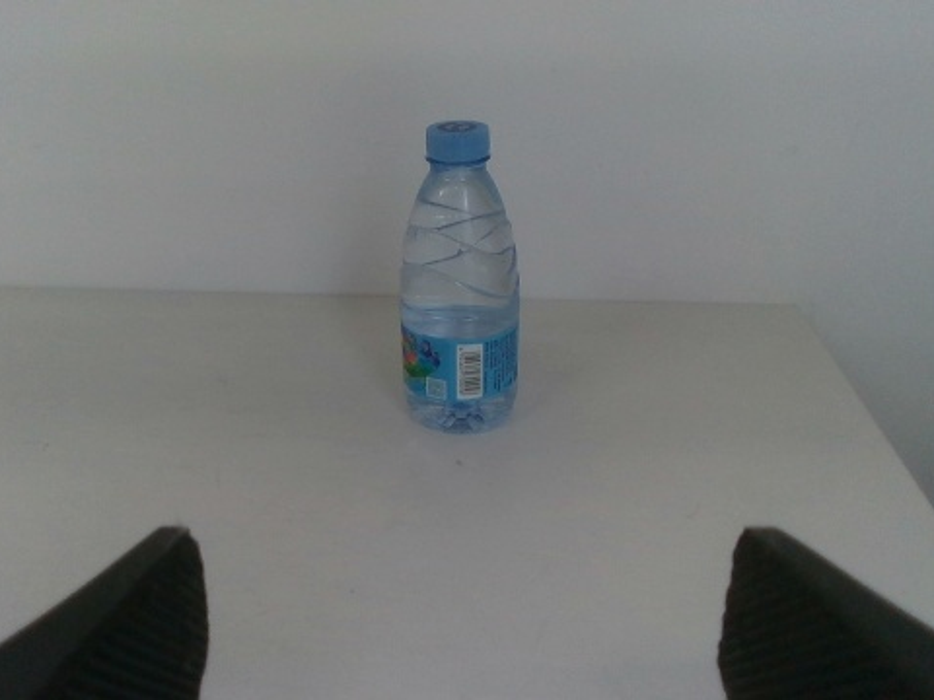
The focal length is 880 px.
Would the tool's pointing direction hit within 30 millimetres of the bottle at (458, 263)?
no
